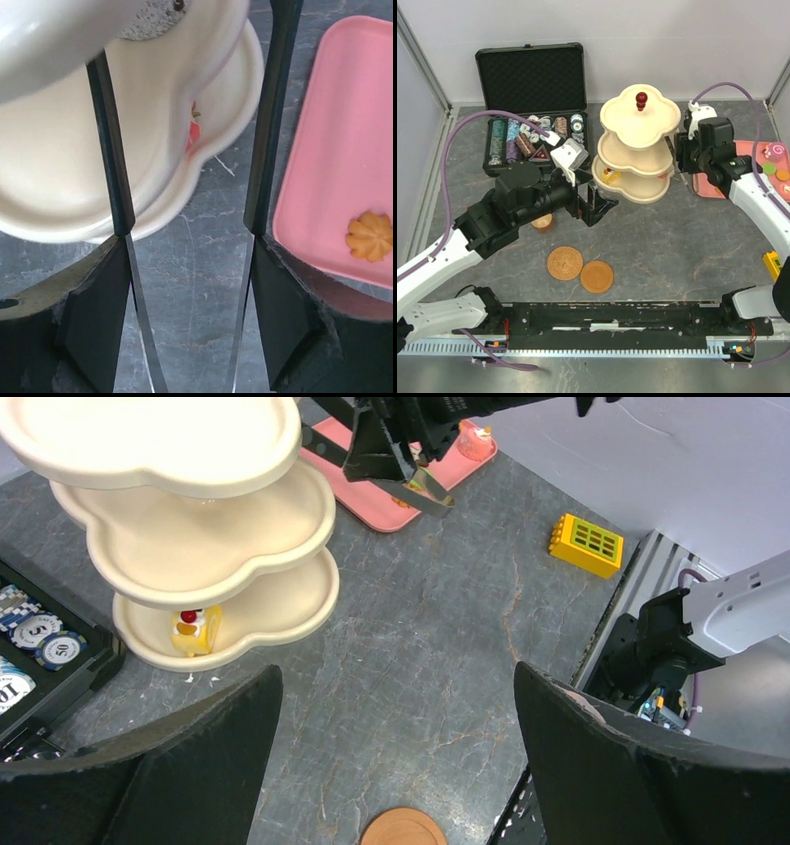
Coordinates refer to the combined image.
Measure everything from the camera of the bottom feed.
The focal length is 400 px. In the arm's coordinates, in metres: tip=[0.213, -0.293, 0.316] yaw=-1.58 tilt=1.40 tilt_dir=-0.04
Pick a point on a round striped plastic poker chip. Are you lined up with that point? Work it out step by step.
Round striped plastic poker chip: pixel (57, 649)
Going straight down, the gripper lands at: (346, 787)
Error right in the image ≈ -0.280 m
Error up in the image ≈ 0.108 m
Image right, in the arm's axes = (cos(yaw), sin(yaw)) = (cos(-1.58), sin(-1.58)) = (-0.009, -1.000)
Image up, in the arm's axes = (-sin(yaw), cos(yaw)) = (1.000, -0.009)
Move = error right × image right + error up × image up = -0.280 × (-0.009, -1.000) + 0.108 × (1.000, -0.009) = (0.111, 0.279) m
New position = tip + move = (0.213, -0.293) + (0.111, 0.279) = (0.324, -0.014) m
Distance to move = √(0.111² + 0.279²) = 0.300 m
Lined up (within 0.02 m)? 0.300 ≥ 0.02, so no
